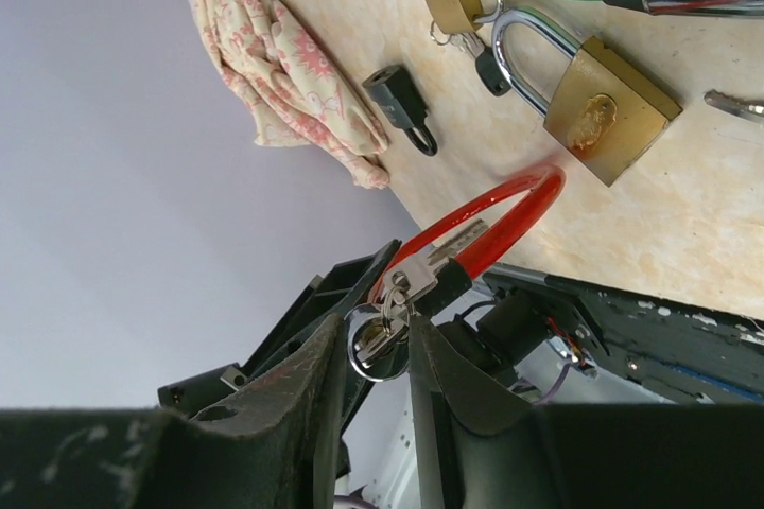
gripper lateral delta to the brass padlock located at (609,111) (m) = 0.101 right
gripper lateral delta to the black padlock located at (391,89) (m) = 0.003 right
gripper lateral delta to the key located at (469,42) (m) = 0.051 right
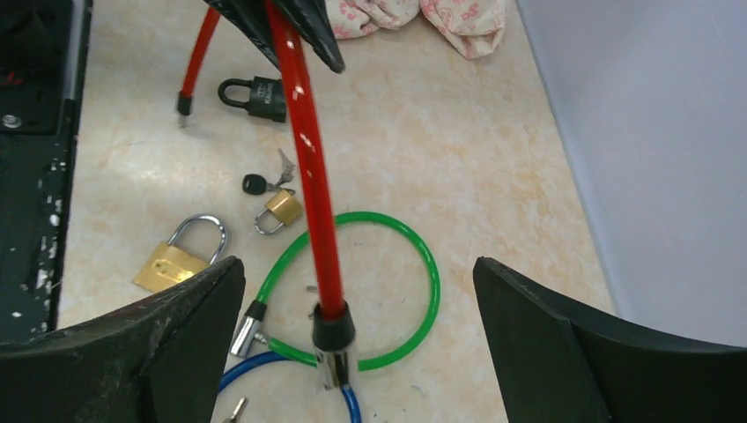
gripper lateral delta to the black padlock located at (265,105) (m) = 0.132 left
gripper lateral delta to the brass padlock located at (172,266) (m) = 0.206 left
